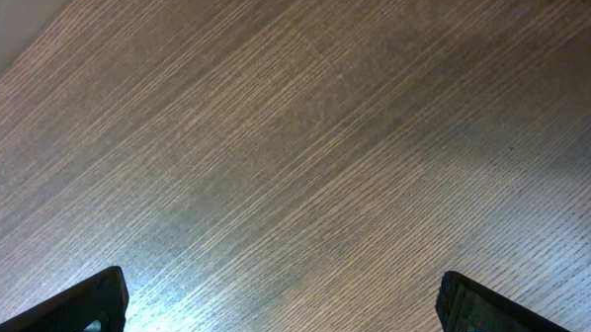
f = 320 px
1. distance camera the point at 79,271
244 millimeters
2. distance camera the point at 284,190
231 millimeters
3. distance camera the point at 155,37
248 millimeters
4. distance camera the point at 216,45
242 millimeters
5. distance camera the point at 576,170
211 millimeters
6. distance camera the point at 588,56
214 millimeters
